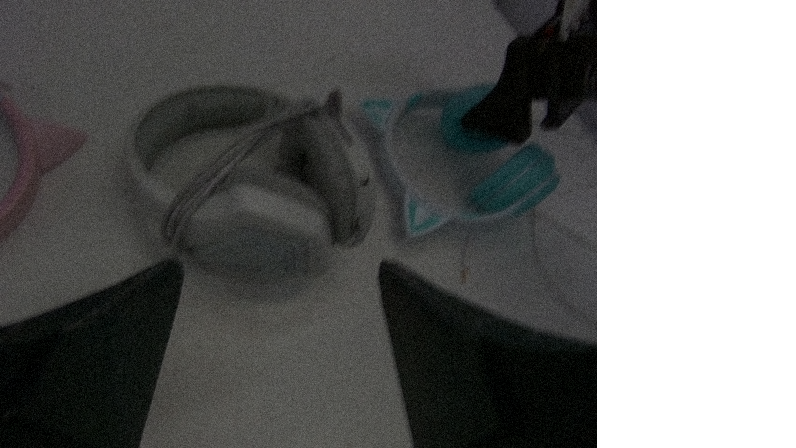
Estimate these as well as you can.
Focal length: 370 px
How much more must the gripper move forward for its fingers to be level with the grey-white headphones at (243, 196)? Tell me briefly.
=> Estimated 8.8cm.
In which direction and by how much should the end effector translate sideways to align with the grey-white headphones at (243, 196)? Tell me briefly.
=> Close to 2.7cm to the left.
